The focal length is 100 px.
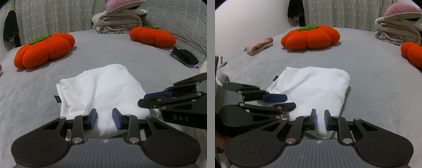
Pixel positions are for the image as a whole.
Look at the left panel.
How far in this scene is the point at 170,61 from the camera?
1.315ft

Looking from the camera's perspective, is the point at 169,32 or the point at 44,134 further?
the point at 169,32

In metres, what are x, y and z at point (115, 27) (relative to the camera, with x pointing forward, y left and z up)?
(0.872, -0.099, 0.650)

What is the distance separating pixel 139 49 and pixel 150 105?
0.450 m

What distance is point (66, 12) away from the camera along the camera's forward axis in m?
1.549

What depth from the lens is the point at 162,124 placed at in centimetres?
7.6

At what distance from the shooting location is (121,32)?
2.934 feet

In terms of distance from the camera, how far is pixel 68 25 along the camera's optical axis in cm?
177.8

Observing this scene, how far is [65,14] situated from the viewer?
5.182ft

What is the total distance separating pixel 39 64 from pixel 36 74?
7.5cm

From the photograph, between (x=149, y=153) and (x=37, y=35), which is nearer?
(x=149, y=153)

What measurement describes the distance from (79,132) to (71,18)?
249.0 centimetres

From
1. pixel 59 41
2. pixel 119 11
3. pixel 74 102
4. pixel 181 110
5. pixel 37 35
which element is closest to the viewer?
pixel 181 110

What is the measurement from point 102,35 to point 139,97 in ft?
2.772

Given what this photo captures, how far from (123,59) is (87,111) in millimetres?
296

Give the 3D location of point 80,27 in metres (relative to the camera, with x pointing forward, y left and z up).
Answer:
(1.943, 0.603, 1.499)

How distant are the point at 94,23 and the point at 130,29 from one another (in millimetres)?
511

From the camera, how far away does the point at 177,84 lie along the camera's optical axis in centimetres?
13.6

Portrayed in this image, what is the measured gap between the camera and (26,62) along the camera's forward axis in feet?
0.986

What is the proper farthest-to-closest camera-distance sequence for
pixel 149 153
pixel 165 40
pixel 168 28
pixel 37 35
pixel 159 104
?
pixel 37 35 → pixel 168 28 → pixel 165 40 → pixel 159 104 → pixel 149 153

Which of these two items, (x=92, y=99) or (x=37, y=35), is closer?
(x=92, y=99)

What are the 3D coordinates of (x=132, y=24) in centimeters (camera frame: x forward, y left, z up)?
(86.8, -29.7, 72.5)

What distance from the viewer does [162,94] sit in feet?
0.440
